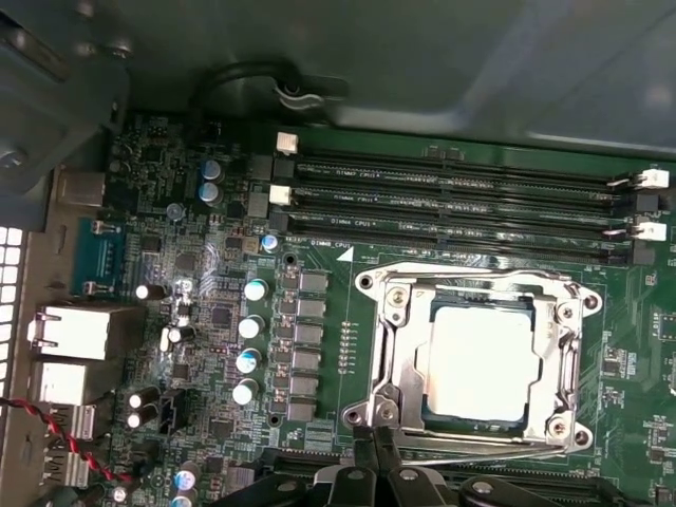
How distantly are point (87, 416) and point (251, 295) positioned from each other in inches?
2.99

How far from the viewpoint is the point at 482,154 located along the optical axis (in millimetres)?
175

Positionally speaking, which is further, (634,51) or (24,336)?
(24,336)

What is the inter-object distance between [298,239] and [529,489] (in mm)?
136

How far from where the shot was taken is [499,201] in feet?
0.569

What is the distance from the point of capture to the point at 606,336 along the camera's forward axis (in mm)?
173

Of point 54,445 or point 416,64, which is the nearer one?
point 416,64

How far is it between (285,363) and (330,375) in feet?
0.062

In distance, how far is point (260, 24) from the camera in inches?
4.51

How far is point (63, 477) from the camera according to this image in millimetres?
155

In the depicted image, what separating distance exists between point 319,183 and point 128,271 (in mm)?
88

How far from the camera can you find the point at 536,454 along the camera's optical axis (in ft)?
0.557

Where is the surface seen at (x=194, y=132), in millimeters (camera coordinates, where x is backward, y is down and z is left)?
(-163, -49, 56)

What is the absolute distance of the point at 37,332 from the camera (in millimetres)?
143

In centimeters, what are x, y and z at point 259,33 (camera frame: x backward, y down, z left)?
(-11.9, -6.4, 2.3)

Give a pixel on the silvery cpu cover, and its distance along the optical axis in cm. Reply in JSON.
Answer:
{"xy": [556, 356], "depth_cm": 16.6}

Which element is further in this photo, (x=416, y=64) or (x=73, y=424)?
(x=73, y=424)

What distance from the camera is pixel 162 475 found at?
170mm
